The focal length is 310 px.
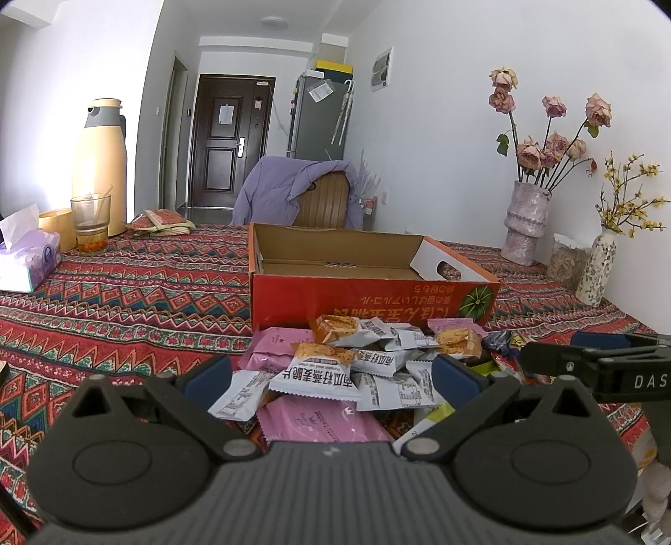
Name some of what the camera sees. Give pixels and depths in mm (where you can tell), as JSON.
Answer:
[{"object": "glass", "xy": [90, 222]}, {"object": "tissue pack", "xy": [27, 264]}, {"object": "yellow thermos", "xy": [99, 168], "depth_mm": 488}, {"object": "small flowered vase", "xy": [596, 268], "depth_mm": 536}, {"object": "jar", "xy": [568, 260], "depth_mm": 647}, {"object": "empty red cardboard box", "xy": [369, 294], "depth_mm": 336}]

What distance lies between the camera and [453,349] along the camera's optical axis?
29.0 cm

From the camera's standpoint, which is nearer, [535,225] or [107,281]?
[107,281]

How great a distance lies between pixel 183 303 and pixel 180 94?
161.02 inches

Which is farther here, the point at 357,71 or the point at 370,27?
the point at 357,71

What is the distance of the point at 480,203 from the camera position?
1.172m

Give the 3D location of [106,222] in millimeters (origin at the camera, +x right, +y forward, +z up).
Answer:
(-420, 464, 106)

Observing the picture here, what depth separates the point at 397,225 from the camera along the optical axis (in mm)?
1897

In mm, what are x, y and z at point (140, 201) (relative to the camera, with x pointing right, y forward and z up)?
(-1811, 2491, 742)

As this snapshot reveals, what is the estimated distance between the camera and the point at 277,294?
1.024 feet

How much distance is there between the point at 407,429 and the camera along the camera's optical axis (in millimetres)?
216

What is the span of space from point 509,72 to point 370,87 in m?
2.106

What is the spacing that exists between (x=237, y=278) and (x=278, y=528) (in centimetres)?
43.8

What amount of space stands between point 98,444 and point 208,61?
5.146 metres

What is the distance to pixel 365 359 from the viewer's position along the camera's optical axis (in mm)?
273

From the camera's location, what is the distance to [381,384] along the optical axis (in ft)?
0.791

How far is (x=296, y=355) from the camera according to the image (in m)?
0.230

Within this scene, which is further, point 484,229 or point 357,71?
point 357,71
